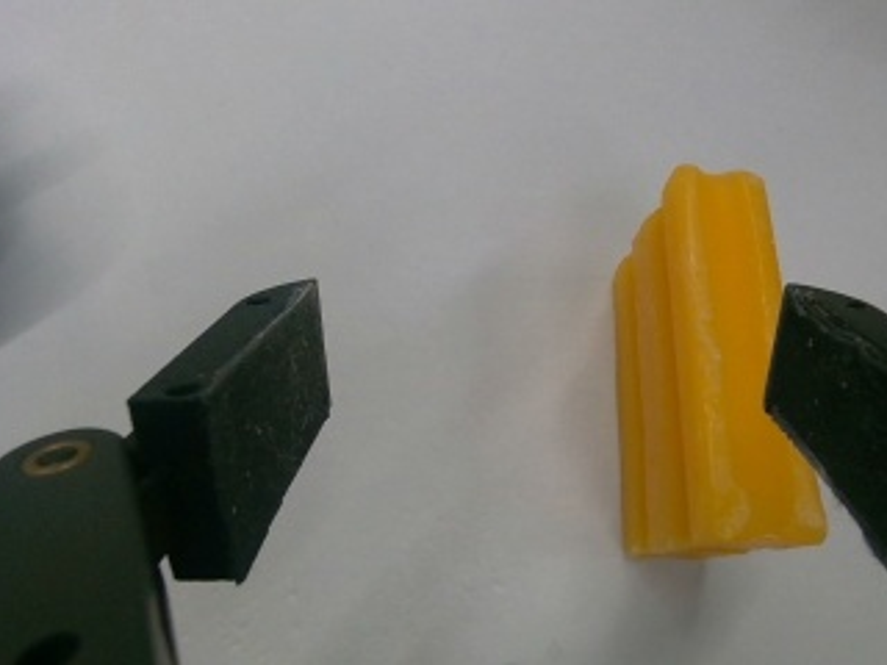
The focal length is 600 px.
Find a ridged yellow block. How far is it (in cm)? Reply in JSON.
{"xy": [719, 491], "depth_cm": 14.3}
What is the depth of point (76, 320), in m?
0.21
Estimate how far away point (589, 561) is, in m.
0.20
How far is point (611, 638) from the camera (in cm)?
18.6
